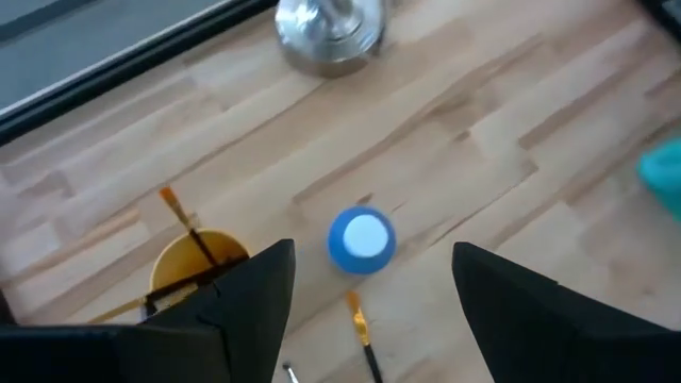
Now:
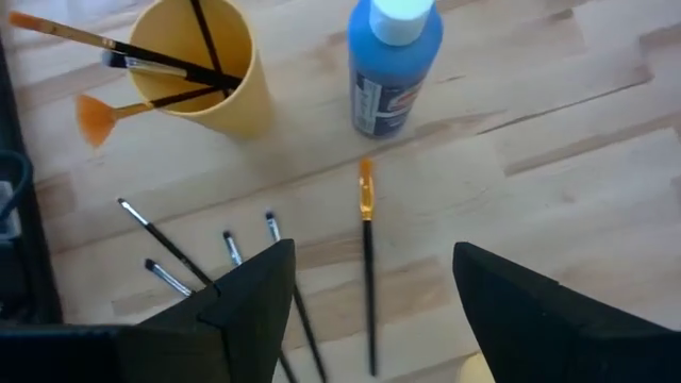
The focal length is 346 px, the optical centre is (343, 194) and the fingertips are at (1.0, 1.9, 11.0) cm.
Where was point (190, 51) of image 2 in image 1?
[194, 263]
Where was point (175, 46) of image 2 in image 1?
[182, 266]
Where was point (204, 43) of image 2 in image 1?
[204, 254]
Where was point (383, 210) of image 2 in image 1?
[376, 330]
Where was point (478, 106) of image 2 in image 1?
[423, 224]
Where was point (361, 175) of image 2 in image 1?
[352, 309]
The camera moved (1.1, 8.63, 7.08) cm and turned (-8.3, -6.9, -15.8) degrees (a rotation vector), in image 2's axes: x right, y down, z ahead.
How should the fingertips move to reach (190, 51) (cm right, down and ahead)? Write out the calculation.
Match in image 1: (194, 263)
Lens distortion: small
With the camera's turn undone = (194, 263) rotated by (8.3, 6.9, 15.8) degrees = (236, 176)
Parallax in y = 176 - 51 = 125 px
Pixels from centre = 176 - 194 = -18 px
Depth = (focal length * move down - pixels from centre * move ahead) / parallax = (346 * 8.63 - (-18) * 7.08) / 125 = (2985.98 - (-127.44)) / 125 = 3113.42 / 125 = 24.9 cm
Right of the camera: about -11.1 cm
Down from the camera: about -10.5 cm
Offset = (right, down, depth) - fingertips = (-11.1, -10.5, 24.9) - (1.0, 1.9, 11.0) = (-12.1, -12.4, 13.9) cm
Between the fingers? no
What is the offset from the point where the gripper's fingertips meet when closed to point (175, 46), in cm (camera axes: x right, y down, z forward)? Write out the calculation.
Match in image 1: (182, 266)
Lens distortion: small
With the camera's turn undone = (182, 266) rotated by (8.3, 6.9, 15.8) degrees = (225, 175)
Parallax in y = 175 - 46 = 129 px
Pixels from centre = 175 - 194 = -19 px
Depth = (focal length * move down - pixels from centre * move ahead) / parallax = (346 * 8.63 - (-19) * 7.08) / 129 = (2985.98 - (-134.52)) / 129 = 3120.5 / 129 = 24.2 cm
Right of the camera: about -11.9 cm
Down from the camera: about -10.5 cm
Offset = (right, down, depth) - fingertips = (-11.9, -10.5, 24.2) - (1.0, 1.9, 11.0) = (-12.9, -12.4, 13.2) cm
Between the fingers? no
